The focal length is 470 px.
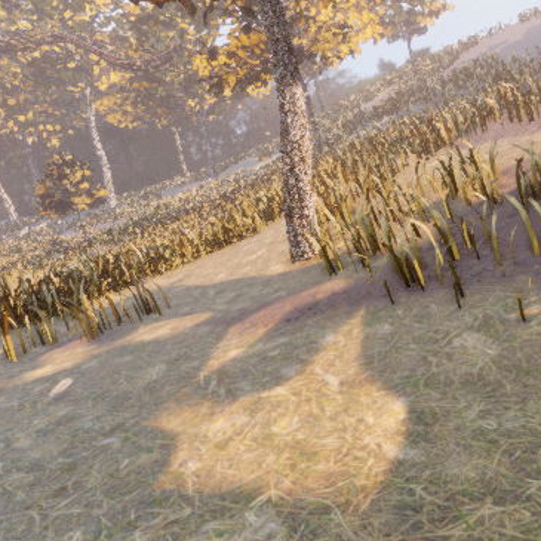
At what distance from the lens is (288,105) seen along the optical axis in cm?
1098

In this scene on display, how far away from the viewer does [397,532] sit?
127 inches

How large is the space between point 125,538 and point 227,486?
2.96 ft

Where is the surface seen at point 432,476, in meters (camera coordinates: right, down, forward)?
(1.32, 1.67, 3.68)

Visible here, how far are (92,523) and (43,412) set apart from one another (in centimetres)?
358

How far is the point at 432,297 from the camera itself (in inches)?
278

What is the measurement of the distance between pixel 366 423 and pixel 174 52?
5378cm

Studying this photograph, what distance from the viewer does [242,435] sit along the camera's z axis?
5.12 m

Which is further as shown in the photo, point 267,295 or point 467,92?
point 467,92

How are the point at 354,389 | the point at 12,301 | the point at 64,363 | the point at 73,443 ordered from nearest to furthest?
the point at 354,389, the point at 73,443, the point at 64,363, the point at 12,301

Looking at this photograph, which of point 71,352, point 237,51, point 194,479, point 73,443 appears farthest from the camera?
point 237,51

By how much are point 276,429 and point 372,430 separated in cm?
108

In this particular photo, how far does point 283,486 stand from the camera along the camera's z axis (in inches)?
161

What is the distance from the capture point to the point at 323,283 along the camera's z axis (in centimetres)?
952

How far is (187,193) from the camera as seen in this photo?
47.8m

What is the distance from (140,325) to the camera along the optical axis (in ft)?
38.1

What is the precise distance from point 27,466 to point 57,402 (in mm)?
2050

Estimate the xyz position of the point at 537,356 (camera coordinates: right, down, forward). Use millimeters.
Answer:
(2885, 929, 4821)

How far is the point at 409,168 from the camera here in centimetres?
1731

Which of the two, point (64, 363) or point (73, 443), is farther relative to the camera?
point (64, 363)

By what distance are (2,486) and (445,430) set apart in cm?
475

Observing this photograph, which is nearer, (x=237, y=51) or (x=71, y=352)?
(x=71, y=352)

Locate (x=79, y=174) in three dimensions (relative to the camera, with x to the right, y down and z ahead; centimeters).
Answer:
(-1617, -822, 4296)
